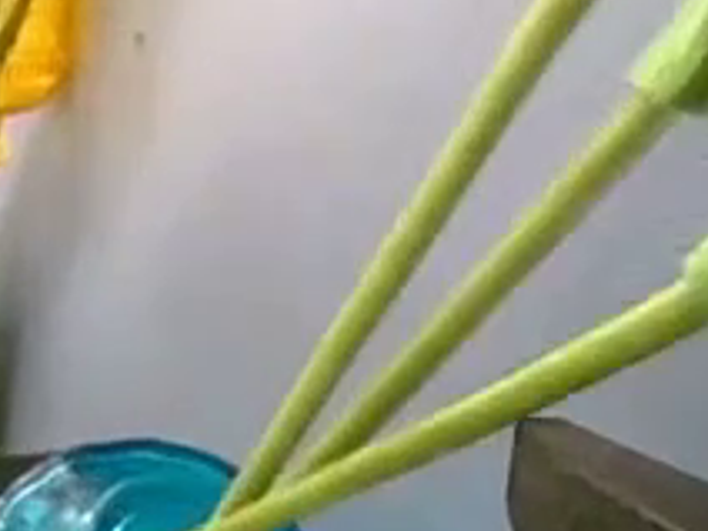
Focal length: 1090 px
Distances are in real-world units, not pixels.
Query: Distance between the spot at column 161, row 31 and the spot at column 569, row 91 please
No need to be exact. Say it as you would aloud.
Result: Sixteen centimetres
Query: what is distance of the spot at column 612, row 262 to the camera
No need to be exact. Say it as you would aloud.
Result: Fifteen centimetres
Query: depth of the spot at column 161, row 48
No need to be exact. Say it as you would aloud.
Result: Twenty-eight centimetres
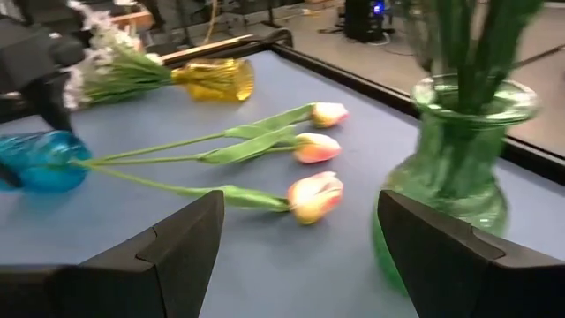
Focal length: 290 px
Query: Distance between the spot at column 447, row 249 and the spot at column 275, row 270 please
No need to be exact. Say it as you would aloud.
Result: Sixteen centimetres
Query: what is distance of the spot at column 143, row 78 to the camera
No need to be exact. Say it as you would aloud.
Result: Forty-nine centimetres
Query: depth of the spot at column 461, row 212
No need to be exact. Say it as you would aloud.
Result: Fourteen centimetres
